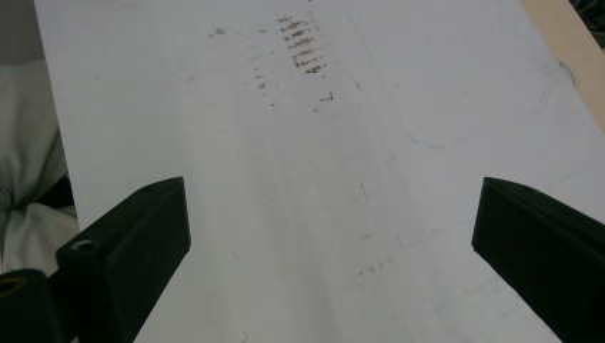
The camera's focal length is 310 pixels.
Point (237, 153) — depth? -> around 28.1 cm
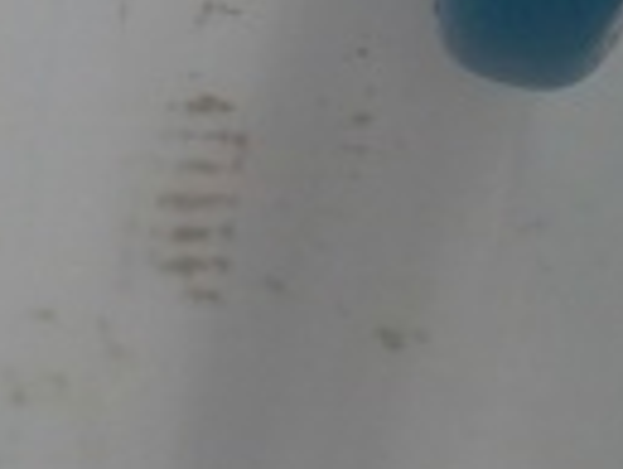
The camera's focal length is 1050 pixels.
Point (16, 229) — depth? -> around 38.2 cm
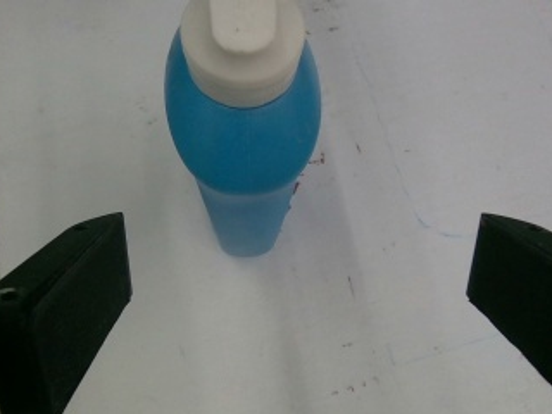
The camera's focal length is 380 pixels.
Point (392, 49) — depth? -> around 32.4 cm
